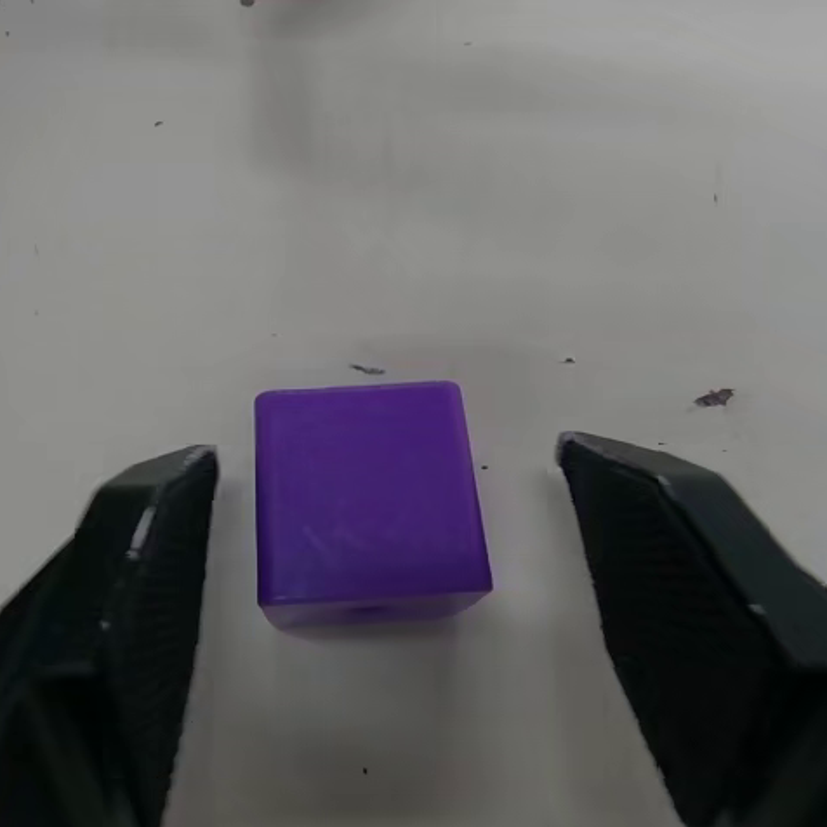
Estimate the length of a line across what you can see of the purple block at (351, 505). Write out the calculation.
True size ≈ 2.8 cm
Edge pixels: (256, 511), (478, 499)
Size in pixels = sqrt((478 - 256)^2 + (511 - 499)^2) = 222 px
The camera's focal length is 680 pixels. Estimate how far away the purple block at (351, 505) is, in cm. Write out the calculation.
Depth = focal length * true size / size in pixels = 680 * 2.8 / 222 = 8.6 cm
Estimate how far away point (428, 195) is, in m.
0.139
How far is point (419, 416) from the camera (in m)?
0.092
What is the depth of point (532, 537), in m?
0.107
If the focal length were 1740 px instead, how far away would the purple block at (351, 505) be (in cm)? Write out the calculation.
Depth = focal length * true size / size in pixels = 1740 * 2.8 / 222 = 21.9 cm
